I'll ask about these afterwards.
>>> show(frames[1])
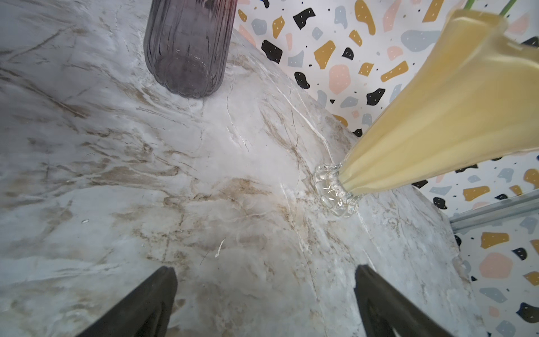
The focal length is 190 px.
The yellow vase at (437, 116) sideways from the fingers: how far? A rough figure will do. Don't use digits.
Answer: right by one hundred fifty-five millimetres
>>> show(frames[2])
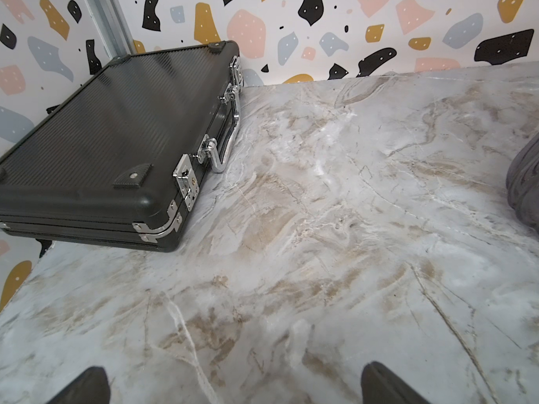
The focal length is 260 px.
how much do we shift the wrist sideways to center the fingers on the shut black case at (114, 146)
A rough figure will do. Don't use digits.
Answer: left by one hundred ten millimetres
